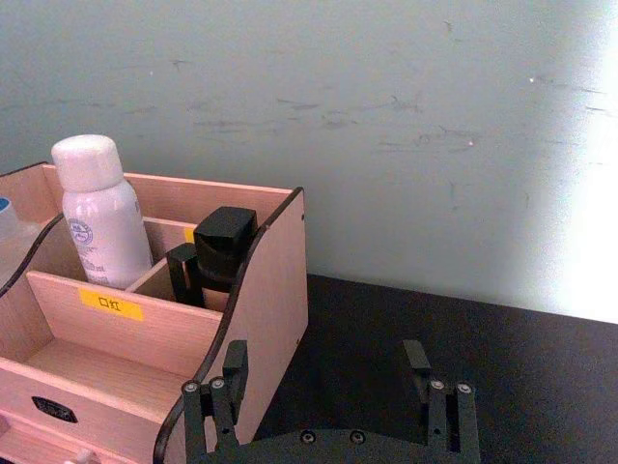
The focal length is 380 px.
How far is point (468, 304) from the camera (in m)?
0.370
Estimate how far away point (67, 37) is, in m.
0.400
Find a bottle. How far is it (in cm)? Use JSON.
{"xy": [99, 200], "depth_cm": 23.0}
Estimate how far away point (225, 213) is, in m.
0.237
